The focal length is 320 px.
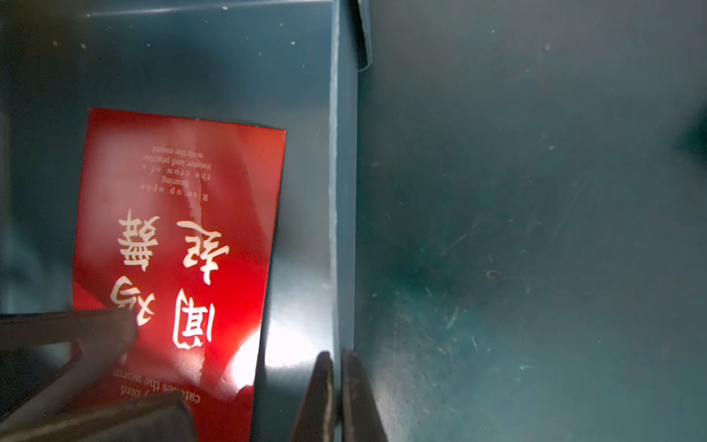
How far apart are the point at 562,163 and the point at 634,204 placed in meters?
0.030

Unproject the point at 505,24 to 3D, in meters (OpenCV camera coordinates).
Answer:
(0.062, -0.076, 0.132)

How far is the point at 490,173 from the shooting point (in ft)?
0.450

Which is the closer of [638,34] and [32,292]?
[638,34]

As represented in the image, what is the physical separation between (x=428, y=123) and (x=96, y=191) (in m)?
0.161

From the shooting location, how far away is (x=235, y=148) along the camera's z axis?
13.8 centimetres

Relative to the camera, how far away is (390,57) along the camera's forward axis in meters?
0.136

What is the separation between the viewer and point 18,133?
15.2cm

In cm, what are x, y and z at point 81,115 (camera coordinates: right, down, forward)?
(-13.8, -4.9, 14.7)

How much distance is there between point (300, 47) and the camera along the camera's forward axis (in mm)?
133

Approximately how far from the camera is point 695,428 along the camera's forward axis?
13.9 centimetres

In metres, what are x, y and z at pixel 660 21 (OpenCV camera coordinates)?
(0.117, -0.072, 0.127)

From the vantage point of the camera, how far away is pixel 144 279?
148 millimetres

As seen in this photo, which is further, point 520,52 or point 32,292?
point 32,292

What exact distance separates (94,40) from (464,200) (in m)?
0.189

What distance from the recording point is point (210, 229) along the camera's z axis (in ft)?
0.464

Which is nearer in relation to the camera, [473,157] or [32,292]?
[473,157]

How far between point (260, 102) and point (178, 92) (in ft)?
0.136

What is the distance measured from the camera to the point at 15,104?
0.493 ft

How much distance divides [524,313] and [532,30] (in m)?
0.107

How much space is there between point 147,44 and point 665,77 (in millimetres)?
218
